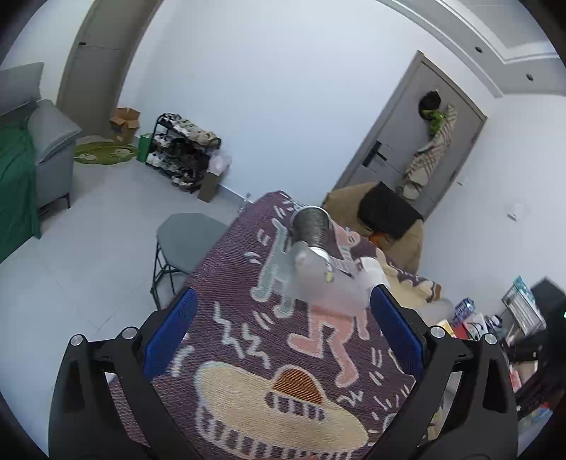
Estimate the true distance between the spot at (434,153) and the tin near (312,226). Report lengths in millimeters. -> 1569 millimeters.
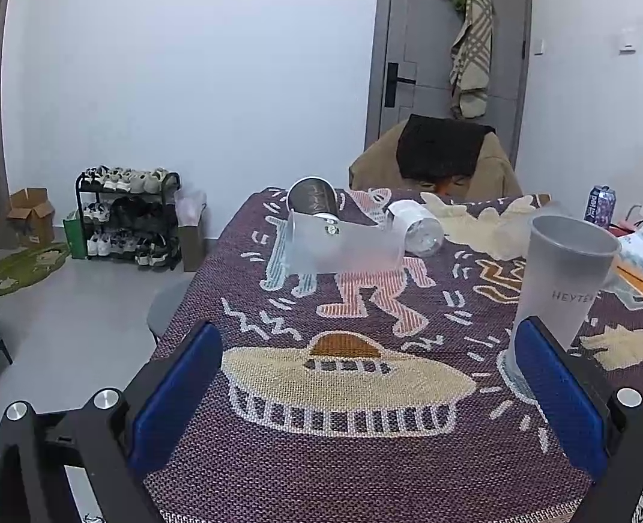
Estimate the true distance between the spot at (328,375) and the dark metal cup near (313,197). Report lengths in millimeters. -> 326 millimeters.
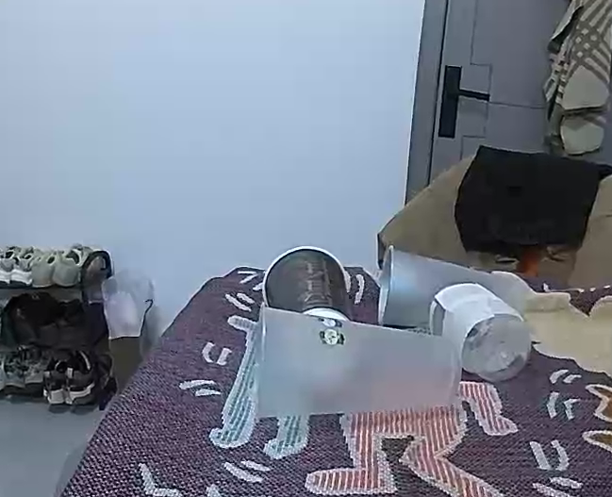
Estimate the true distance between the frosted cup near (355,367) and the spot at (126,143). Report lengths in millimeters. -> 1749 millimeters.
